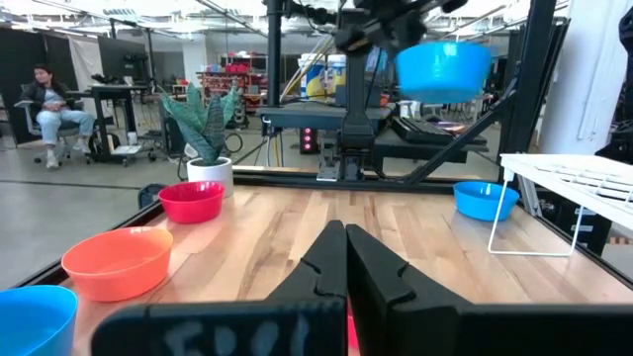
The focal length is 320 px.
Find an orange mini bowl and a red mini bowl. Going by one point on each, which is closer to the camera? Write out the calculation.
Orange mini bowl: pixel (111, 261), depth ≈ 37.3 cm
Red mini bowl: pixel (192, 212), depth ≈ 47.3 cm
Compare the depths: 37.3 < 47.3
Closer to the camera: orange mini bowl
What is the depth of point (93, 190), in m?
2.737
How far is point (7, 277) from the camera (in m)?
1.697
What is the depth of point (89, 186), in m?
2.829
